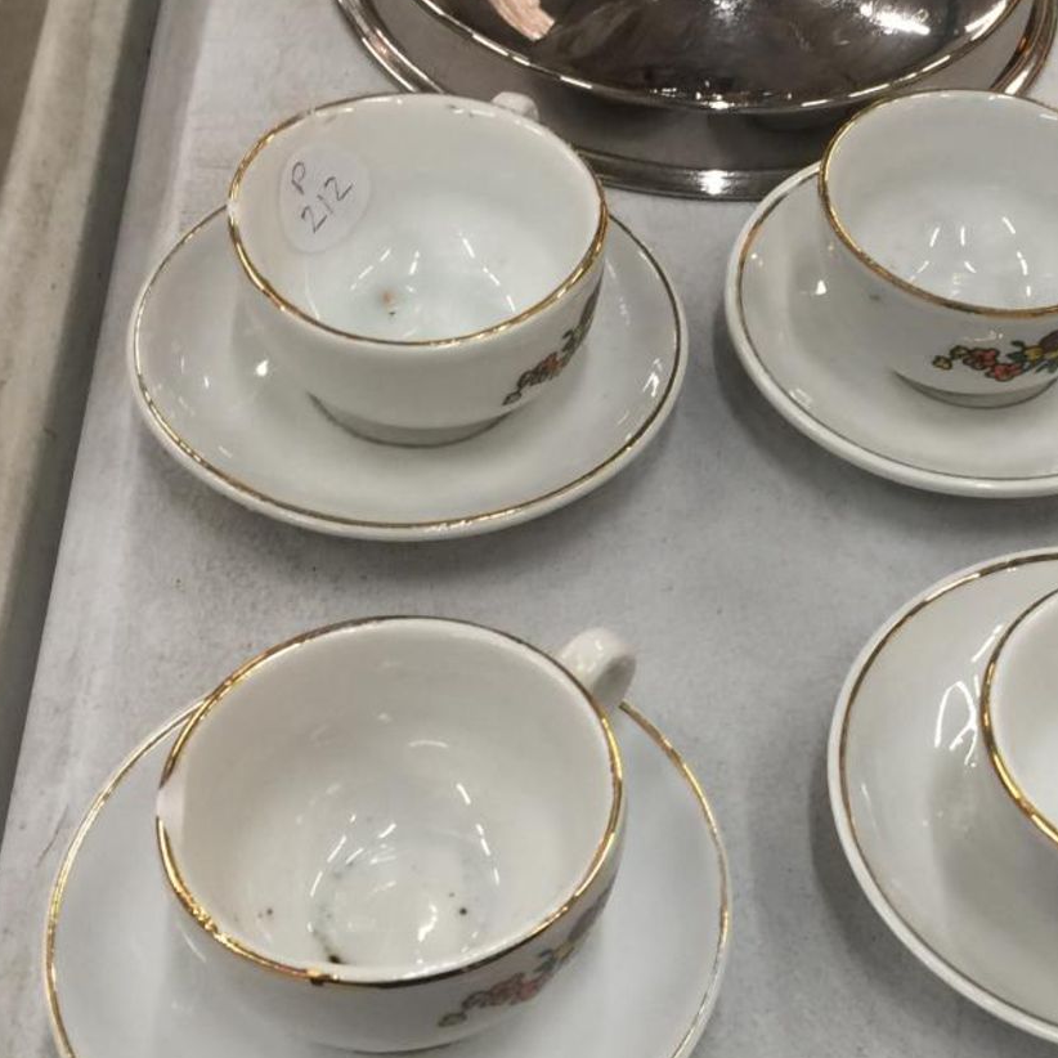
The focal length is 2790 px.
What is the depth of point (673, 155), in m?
0.597
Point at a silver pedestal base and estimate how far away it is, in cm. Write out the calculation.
Pixel: (655, 124)
Edges: (358, 40), (1021, 89)
Apparent size = √((1021 - 358)² + (89 - 40)²) = 665 px
Actual size ≈ 14.3 cm
Depth = focal length × actual size / apparent size = 2790 × 14.3 / 665 = 60.0 cm
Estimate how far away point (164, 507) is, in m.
0.523
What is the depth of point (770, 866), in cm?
49.0
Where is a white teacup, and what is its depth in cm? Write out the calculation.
Pixel: (398, 825)
Edges: (185, 924), (630, 682)
Apparent size = √((630 - 185)² + (924 - 682)²) = 507 px
Actual size ≈ 8.3 cm
Depth = focal length × actual size / apparent size = 2790 × 8.3 / 507 = 45.7 cm
